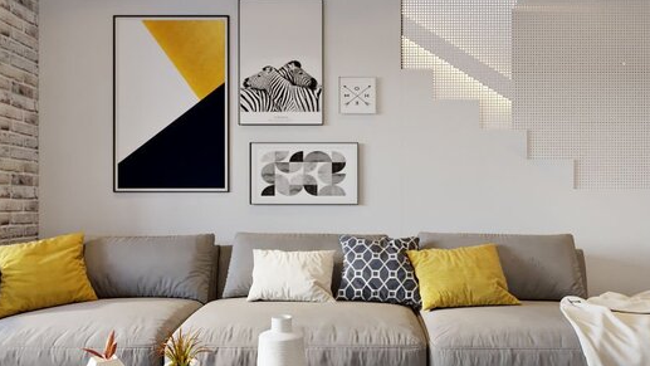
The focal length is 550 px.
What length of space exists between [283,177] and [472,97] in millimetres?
1392

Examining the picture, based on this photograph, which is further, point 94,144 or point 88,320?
point 94,144

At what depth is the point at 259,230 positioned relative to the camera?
381 centimetres

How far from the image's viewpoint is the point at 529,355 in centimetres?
243

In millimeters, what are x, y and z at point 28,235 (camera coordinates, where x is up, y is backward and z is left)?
(-356, -3771, 1947)

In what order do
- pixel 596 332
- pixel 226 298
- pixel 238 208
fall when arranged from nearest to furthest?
pixel 596 332
pixel 226 298
pixel 238 208

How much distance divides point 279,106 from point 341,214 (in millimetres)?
839

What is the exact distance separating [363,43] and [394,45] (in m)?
0.21

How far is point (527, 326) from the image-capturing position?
8.25 ft

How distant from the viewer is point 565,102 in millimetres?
3690

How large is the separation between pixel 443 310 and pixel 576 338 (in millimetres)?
669

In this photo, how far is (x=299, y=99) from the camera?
3.77m

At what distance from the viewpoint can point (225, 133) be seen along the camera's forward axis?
3.80 m

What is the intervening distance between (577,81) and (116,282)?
3232 mm

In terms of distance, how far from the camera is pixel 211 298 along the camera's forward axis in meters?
3.40

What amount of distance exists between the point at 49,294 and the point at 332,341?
1586mm

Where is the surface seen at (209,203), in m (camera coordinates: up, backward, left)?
(-0.14, -3.82, 0.78)

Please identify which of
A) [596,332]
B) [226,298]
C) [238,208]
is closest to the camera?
[596,332]

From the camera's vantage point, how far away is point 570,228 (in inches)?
143

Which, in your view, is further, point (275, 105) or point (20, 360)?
point (275, 105)

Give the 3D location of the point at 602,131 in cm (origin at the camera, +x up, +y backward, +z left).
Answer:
(35, -367, -189)

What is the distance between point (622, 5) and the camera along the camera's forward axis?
370 centimetres
